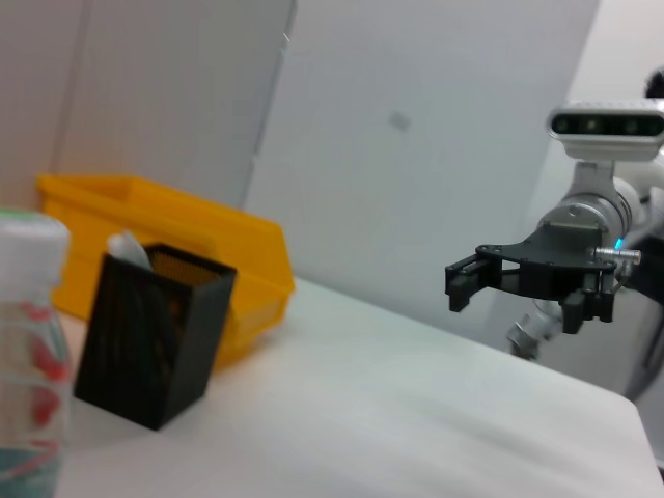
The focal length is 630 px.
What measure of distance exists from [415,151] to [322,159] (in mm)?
139

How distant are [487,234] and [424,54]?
0.877ft

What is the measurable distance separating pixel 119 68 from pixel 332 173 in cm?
38.5

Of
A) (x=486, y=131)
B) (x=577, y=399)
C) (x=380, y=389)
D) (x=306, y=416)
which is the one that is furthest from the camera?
(x=486, y=131)

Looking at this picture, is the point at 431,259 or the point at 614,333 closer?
the point at 431,259

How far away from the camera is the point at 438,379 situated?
27.61 inches

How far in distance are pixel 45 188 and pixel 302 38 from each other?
488 mm

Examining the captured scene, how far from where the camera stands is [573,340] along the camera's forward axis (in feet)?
7.990

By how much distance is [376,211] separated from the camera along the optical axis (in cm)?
93.0

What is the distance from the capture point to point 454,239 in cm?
90.2

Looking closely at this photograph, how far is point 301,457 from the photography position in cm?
46.7

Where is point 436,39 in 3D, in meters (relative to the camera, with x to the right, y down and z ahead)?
(0.154, -0.293, 0.880)

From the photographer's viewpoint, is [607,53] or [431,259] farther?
[607,53]

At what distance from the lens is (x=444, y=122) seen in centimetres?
88.9

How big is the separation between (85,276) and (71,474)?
243 mm

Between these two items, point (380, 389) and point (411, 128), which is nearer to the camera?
point (380, 389)

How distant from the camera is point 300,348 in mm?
679

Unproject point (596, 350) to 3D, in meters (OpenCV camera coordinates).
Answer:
(1.025, 0.375, 2.412)

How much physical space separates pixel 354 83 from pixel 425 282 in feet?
1.009

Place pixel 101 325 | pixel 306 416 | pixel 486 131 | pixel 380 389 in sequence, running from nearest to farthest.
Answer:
pixel 101 325 → pixel 306 416 → pixel 380 389 → pixel 486 131

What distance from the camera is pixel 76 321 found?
0.593 metres

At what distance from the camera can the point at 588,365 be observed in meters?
2.426

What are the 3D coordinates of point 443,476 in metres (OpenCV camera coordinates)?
(0.092, 0.176, 0.495)
